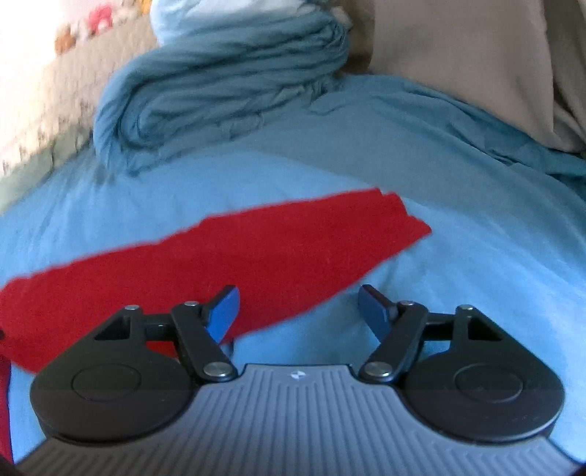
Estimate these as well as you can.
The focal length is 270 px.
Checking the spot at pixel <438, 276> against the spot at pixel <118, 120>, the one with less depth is the spot at pixel <438, 276>.
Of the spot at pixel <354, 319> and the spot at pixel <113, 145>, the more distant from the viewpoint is the spot at pixel <113, 145>.
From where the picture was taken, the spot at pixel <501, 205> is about 6 in away.
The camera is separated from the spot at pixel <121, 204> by 11 in.
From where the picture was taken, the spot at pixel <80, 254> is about 9 in away.
